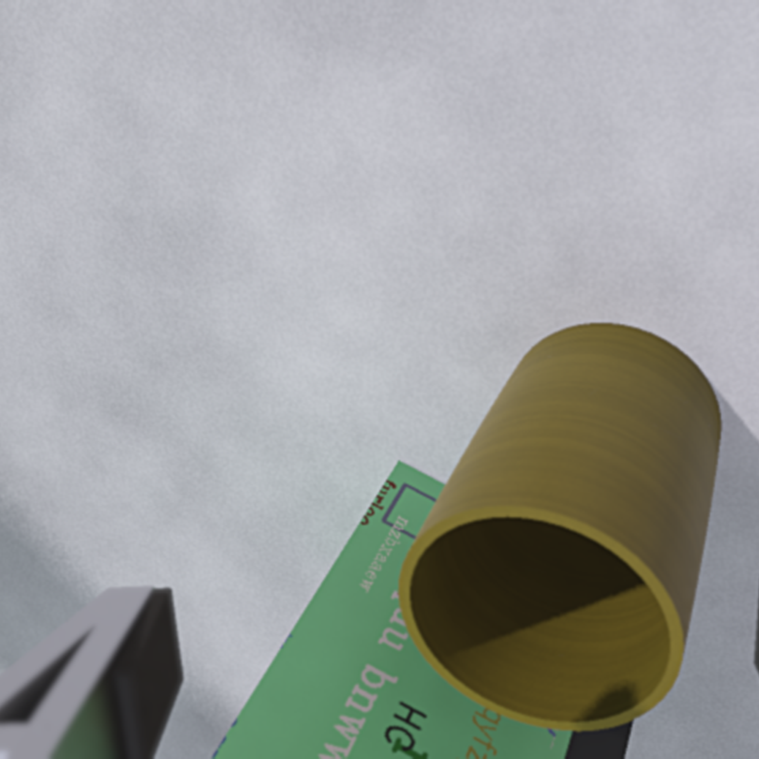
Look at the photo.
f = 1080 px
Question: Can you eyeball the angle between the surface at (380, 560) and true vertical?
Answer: 0 degrees

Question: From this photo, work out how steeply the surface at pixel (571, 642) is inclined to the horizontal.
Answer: 89 degrees

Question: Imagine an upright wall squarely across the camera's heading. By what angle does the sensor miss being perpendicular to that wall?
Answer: 38 degrees

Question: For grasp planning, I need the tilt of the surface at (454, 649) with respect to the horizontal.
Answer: 90 degrees

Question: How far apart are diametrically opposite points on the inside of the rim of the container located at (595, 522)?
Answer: 0.041 metres

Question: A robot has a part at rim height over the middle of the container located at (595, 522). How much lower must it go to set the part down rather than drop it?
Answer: 0.056 metres

